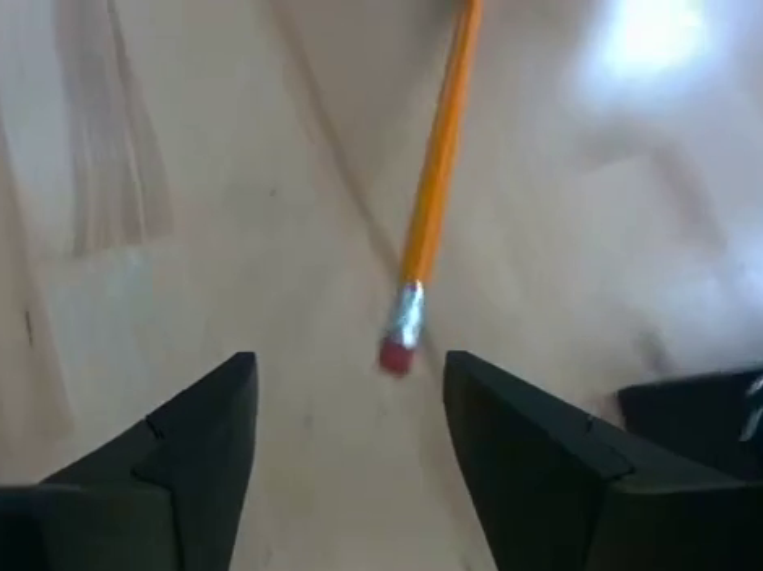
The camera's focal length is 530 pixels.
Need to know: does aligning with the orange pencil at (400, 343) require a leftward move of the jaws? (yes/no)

no

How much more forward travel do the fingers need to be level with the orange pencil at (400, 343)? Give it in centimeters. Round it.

about 5 centimeters

